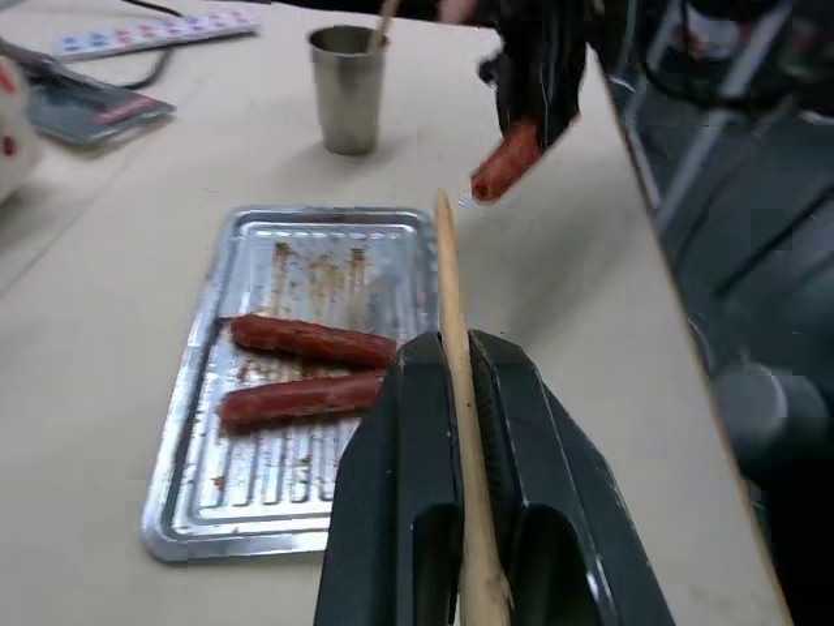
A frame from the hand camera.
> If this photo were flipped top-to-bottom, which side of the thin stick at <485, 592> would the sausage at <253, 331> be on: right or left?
Left.
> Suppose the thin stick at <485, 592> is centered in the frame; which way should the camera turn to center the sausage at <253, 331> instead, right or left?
Left.
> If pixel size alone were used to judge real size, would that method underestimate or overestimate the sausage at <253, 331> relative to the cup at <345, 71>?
Overestimate.
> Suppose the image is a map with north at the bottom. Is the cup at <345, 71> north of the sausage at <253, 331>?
No.
